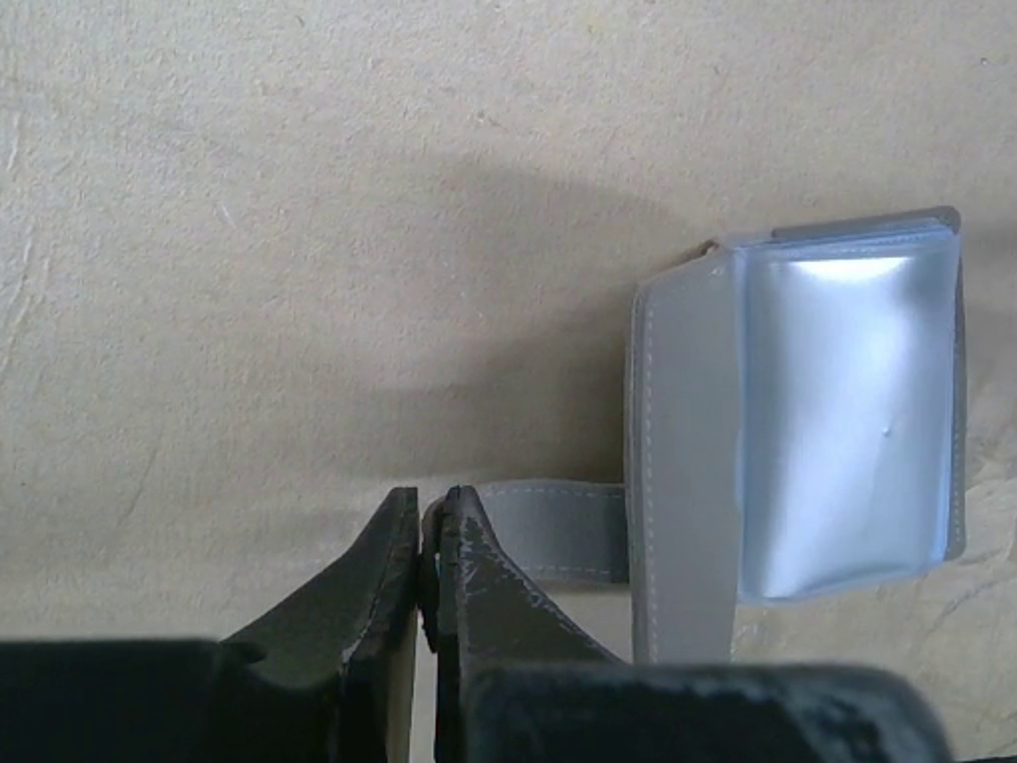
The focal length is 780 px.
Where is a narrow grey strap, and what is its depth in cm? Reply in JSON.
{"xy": [552, 538], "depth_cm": 19.3}
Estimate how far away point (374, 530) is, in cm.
11.7
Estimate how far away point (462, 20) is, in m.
0.17
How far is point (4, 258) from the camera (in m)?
0.15
